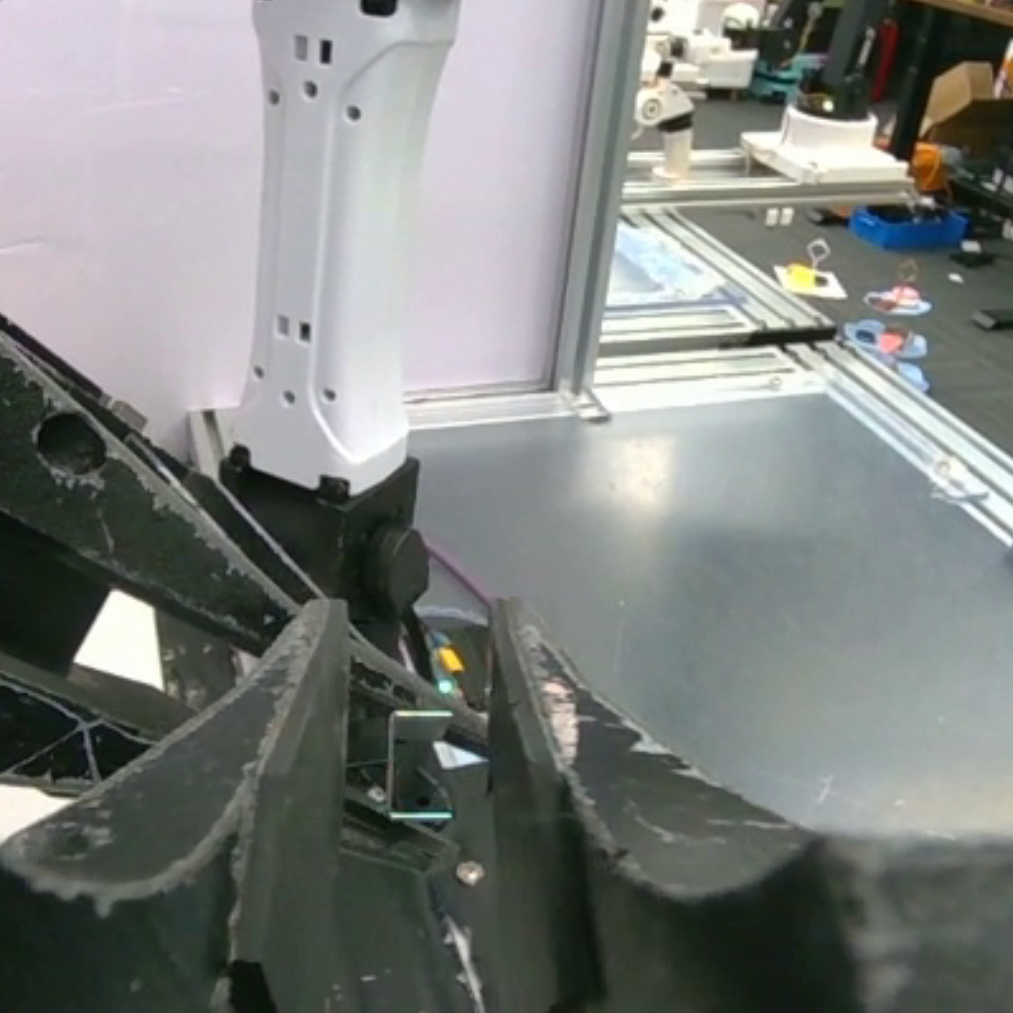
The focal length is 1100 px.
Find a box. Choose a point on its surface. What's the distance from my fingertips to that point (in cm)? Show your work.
Where the fingertips would meet: at (416, 616), depth ≈ 14.9 cm
Box: at (971, 118), depth ≈ 406.4 cm
Forward = object depth − fingertip depth = 406.4 − 14.9 = 391.5 cm
Right of the fingertips ≈ 201.7 cm
Down from the fingertips ≈ -136.5 cm
Straight-line distance = √(forward² + right² + down²) = √(391.5² + 201.7² + (-136.5)²) = 461.1 cm
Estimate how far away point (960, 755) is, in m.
0.553
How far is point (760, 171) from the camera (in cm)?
136.3
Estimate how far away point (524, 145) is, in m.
0.768
